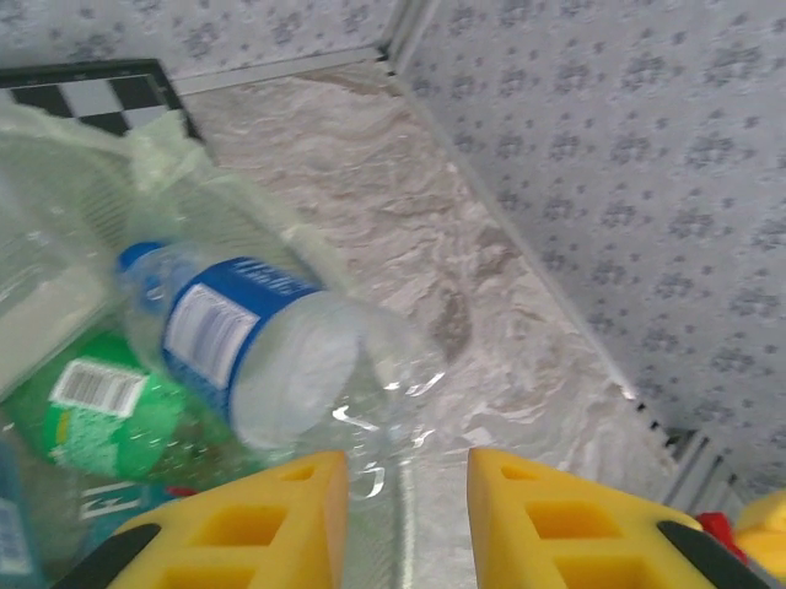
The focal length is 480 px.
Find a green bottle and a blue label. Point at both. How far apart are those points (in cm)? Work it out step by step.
Green bottle: pixel (96, 414), depth ≈ 18.5 cm
Blue label: pixel (222, 309), depth ≈ 15.2 cm
Offset in the image plane ≈ 7.5 cm
Depth offset = 18.5 - 15.2 = 3.3 cm
Total distance = √(offset in the image plane² + depth offset²) = √(7.5² + 3.3²) = 8.2 cm
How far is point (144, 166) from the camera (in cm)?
17.6
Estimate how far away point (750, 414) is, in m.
0.606
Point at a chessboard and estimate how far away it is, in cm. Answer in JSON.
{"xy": [116, 97], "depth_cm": 46.1}
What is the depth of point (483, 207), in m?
0.670
